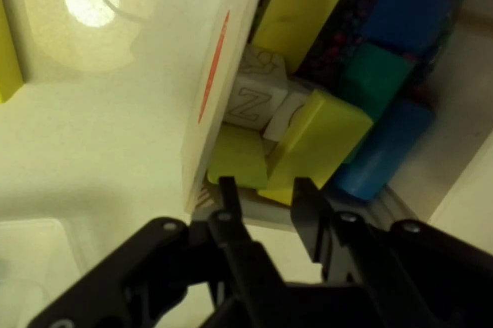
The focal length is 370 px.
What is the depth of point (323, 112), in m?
0.166
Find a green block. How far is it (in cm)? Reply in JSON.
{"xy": [375, 78], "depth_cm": 17.6}
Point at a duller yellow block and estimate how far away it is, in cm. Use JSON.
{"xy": [236, 158], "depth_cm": 17.9}
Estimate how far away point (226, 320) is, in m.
0.084
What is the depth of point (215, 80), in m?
0.157
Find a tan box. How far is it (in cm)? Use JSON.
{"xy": [197, 158], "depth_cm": 16.9}
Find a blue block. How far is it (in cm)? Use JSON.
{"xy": [385, 148], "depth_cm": 19.6}
